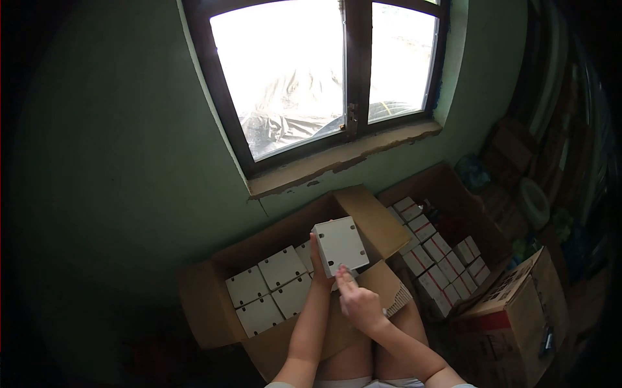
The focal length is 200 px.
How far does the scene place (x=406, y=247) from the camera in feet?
2.68

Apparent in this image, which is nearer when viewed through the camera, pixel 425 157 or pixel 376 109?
pixel 425 157

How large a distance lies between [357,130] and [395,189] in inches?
14.80

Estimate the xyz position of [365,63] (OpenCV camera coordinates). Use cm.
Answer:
(14.0, -38.7, 47.2)

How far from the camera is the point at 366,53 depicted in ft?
1.47

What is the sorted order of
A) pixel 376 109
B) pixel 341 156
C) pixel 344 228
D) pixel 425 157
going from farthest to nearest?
pixel 376 109
pixel 425 157
pixel 341 156
pixel 344 228

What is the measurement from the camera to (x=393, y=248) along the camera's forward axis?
0.55 metres

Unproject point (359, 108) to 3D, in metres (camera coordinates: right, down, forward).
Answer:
(0.138, -0.285, 0.590)

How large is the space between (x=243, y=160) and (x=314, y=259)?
331mm

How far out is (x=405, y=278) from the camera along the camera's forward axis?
703 millimetres

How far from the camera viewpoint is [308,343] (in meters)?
0.36

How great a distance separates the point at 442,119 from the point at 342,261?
759 millimetres

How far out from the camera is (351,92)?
0.54 metres

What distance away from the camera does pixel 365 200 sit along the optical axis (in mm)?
684

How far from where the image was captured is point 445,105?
0.67m

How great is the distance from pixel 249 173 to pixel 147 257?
0.53 m

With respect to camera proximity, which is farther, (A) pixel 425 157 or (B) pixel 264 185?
(A) pixel 425 157

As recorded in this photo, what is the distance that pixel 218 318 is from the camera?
1.520 ft

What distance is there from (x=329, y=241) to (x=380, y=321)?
22.3 centimetres

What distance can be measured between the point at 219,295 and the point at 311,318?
313mm

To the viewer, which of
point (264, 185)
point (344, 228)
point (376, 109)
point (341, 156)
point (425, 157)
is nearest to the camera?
point (344, 228)

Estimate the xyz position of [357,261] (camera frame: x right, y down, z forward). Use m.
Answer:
(0.099, 0.155, 0.459)
